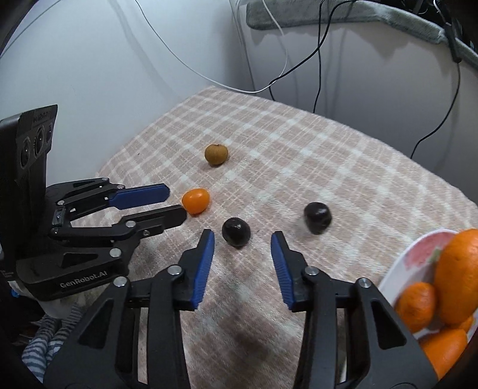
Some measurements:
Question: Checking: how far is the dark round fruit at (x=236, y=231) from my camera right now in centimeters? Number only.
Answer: 14.3

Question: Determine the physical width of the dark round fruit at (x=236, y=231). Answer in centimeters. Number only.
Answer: 2.5

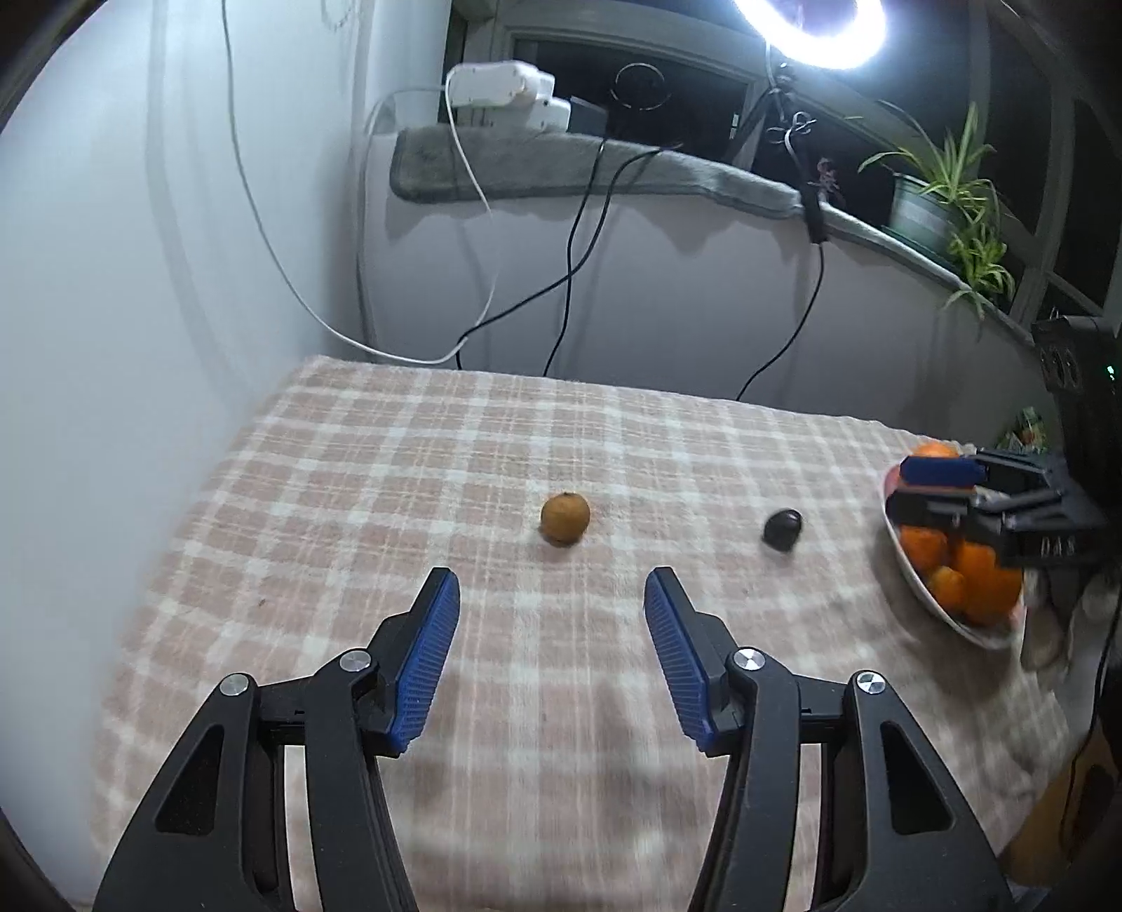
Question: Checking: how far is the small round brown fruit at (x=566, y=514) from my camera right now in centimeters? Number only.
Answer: 21.6

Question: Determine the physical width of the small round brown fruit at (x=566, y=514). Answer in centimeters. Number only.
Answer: 2.5

